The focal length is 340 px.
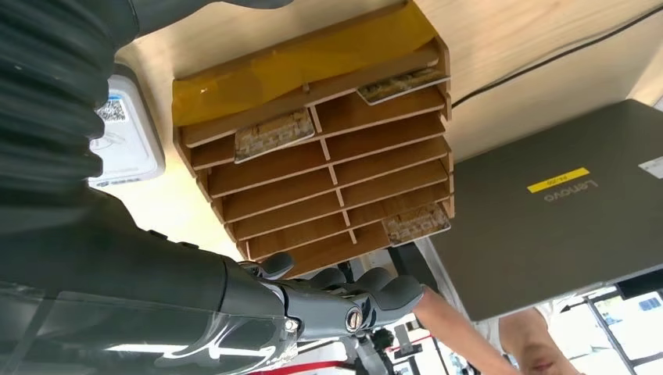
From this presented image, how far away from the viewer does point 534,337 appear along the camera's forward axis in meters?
0.813

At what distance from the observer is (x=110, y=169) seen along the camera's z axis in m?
0.303

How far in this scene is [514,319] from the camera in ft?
2.804

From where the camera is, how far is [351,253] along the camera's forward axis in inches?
13.35

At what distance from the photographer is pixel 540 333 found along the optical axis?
818 millimetres

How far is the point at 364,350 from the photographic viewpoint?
6.086 feet

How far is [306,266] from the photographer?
0.343 m
